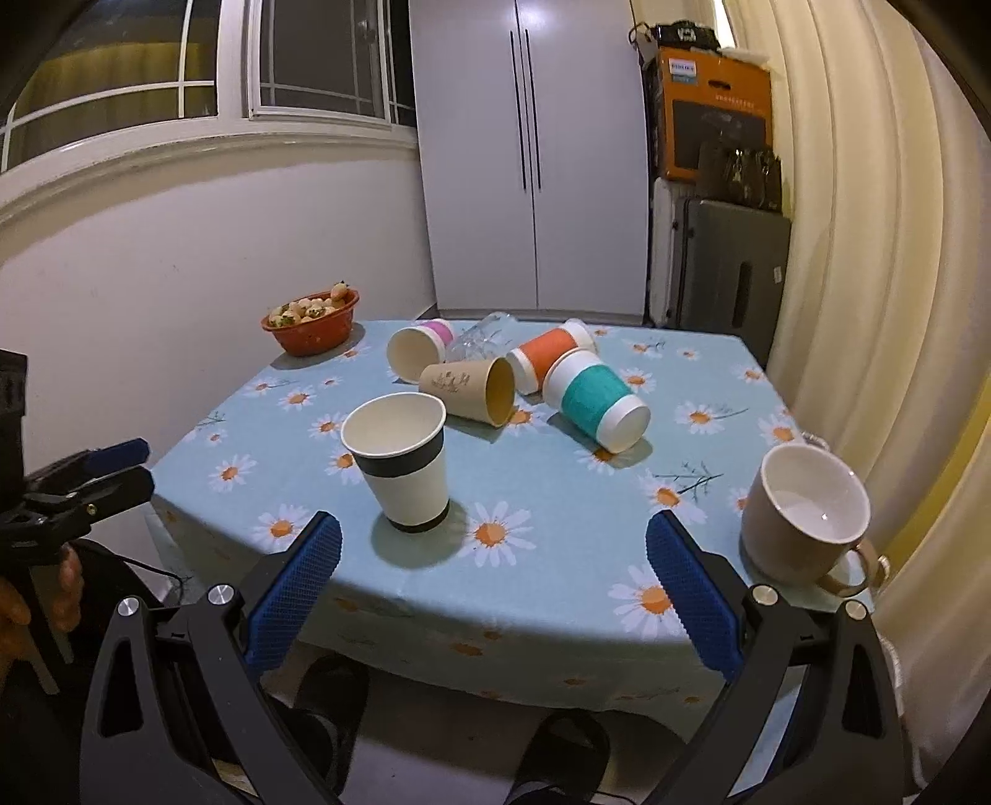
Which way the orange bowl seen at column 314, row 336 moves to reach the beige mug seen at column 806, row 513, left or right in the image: right.
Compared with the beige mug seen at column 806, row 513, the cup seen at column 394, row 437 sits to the left in the photo.
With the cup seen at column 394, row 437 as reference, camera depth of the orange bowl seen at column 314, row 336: farther.
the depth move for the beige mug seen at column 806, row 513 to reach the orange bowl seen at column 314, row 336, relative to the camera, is farther
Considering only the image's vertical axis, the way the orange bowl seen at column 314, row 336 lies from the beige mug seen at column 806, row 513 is up.
